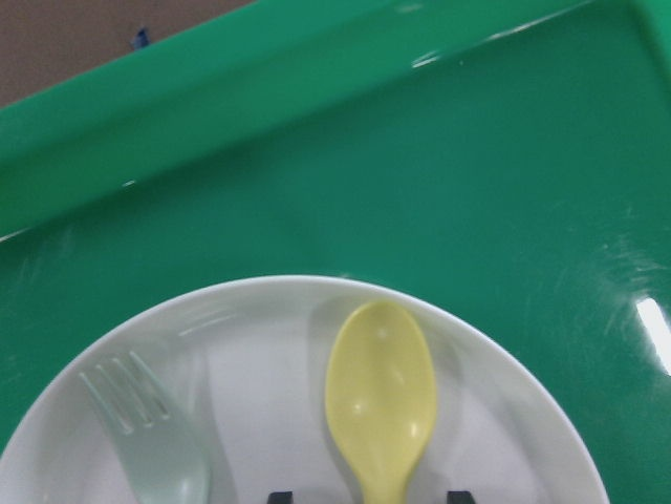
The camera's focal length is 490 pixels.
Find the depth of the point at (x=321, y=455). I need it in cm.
About 16.0 cm.

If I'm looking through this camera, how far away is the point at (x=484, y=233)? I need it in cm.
Estimated at 16.2 cm.

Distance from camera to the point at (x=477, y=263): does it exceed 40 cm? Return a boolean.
False

